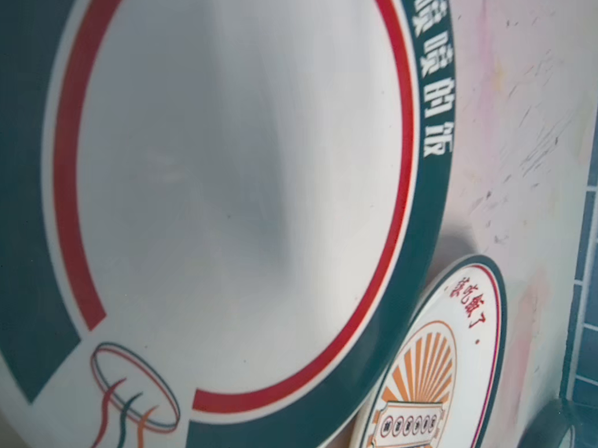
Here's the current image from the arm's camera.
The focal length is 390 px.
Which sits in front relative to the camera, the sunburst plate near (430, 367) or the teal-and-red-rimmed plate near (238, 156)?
the teal-and-red-rimmed plate

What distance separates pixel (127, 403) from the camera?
~0.093 m

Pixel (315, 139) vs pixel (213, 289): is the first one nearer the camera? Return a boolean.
false

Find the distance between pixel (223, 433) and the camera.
~0.119 m

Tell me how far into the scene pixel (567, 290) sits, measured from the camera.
~0.542 m

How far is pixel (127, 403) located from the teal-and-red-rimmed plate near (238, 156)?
~0.071 m

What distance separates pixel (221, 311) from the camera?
~0.118 m

